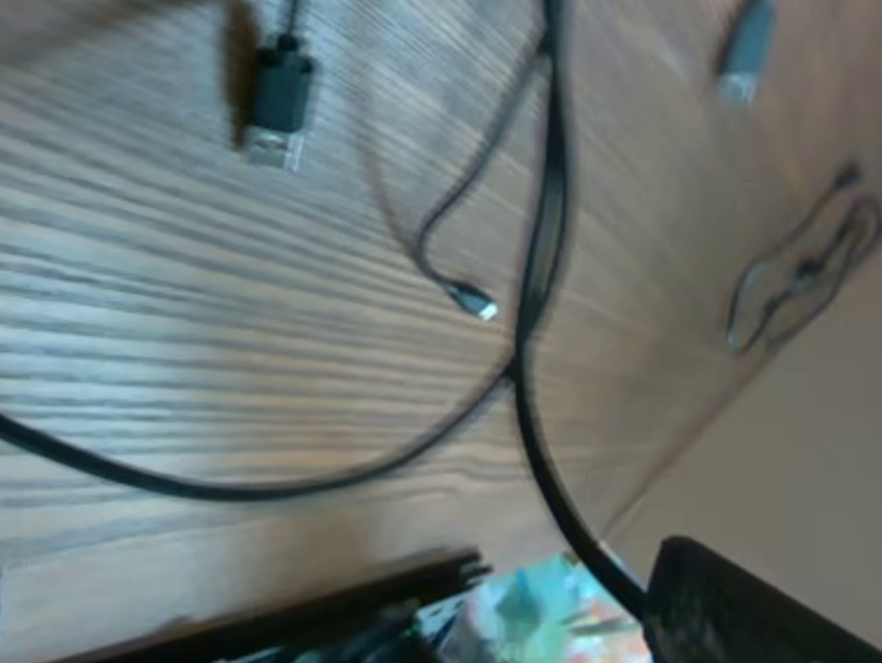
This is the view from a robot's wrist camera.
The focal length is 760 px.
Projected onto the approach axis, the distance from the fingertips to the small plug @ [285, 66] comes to 0.099 m.
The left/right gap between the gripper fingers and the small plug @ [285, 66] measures 0.009 m left.
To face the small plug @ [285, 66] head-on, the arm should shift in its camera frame up.
